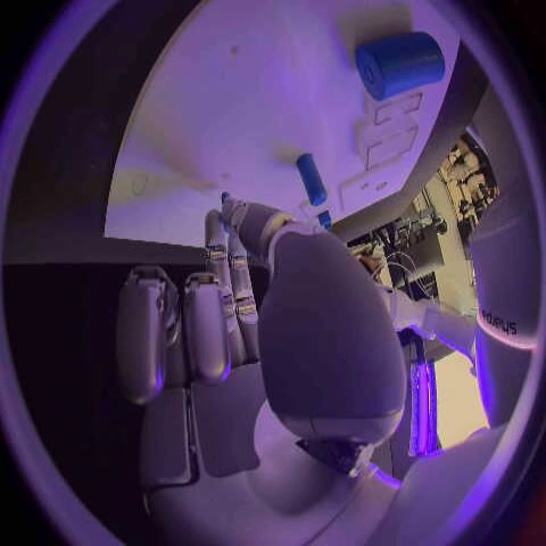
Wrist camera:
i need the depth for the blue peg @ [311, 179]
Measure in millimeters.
Somewhere near 117 mm.
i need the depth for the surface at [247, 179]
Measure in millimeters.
Somewhere near 144 mm.
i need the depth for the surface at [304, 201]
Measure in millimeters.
Somewhere near 219 mm.
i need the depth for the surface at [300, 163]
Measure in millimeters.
Somewhere near 124 mm.
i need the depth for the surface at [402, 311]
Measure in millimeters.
Somewhere near 355 mm.
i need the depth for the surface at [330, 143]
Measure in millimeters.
Somewhere near 126 mm.
